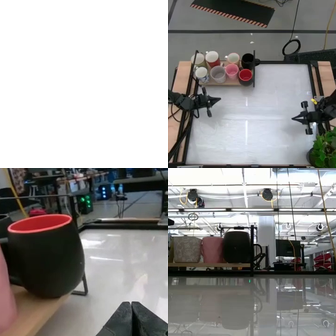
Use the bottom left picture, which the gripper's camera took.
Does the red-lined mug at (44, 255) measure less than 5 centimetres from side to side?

No.

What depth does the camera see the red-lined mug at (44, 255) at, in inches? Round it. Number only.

10

